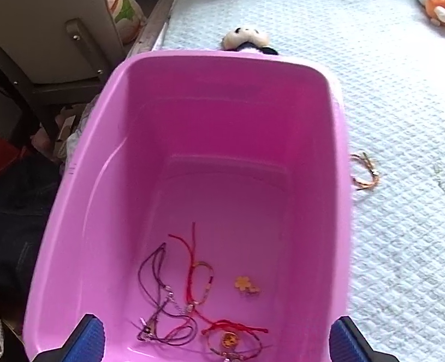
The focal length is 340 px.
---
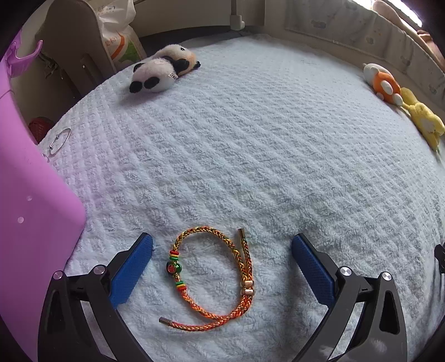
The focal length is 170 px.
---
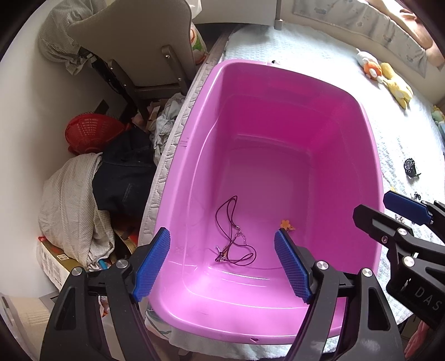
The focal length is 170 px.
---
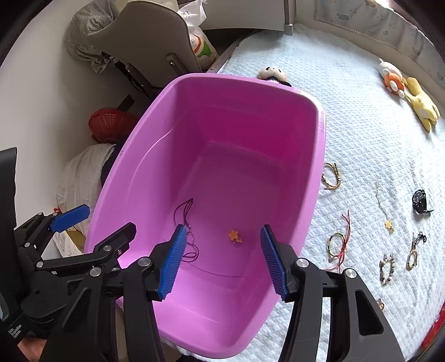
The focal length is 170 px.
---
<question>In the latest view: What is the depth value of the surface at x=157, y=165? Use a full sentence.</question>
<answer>The estimated depth of the surface at x=157, y=165 from the camera is 286 mm.</answer>
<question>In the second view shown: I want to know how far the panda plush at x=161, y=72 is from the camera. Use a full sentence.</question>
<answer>The z-distance from the camera to the panda plush at x=161, y=72 is 188 mm.</answer>
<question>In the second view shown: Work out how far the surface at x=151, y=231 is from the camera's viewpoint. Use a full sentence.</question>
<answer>The image puts the surface at x=151, y=231 at a depth of 105 mm.</answer>
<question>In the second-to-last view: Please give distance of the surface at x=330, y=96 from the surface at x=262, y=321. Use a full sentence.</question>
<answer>A straight line from the surface at x=330, y=96 to the surface at x=262, y=321 would be 337 mm long.</answer>
